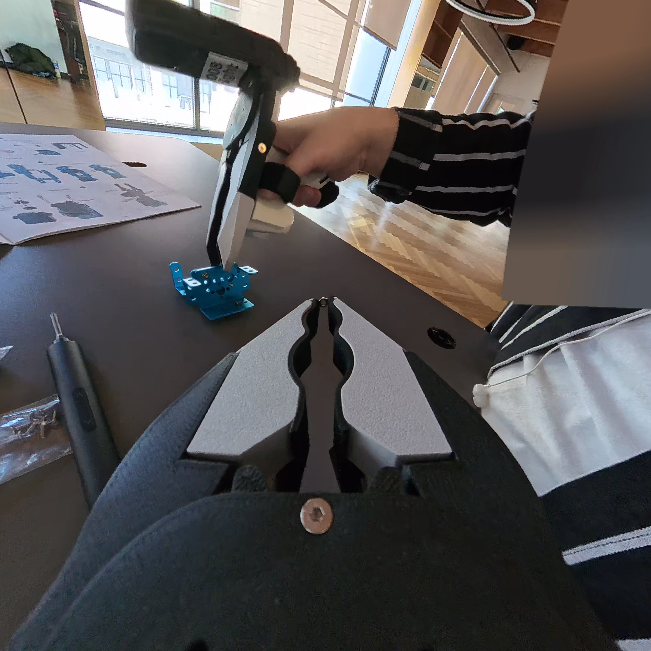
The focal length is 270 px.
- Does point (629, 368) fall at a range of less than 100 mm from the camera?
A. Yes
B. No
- B
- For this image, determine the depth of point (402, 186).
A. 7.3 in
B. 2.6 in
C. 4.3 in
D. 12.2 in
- D
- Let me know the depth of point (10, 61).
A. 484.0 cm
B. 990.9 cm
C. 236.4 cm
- C
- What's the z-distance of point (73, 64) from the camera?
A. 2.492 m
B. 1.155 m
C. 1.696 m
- A
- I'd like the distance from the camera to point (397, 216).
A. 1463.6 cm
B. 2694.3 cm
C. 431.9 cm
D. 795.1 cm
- C
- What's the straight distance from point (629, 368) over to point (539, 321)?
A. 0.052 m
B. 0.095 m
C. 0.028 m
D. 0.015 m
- B
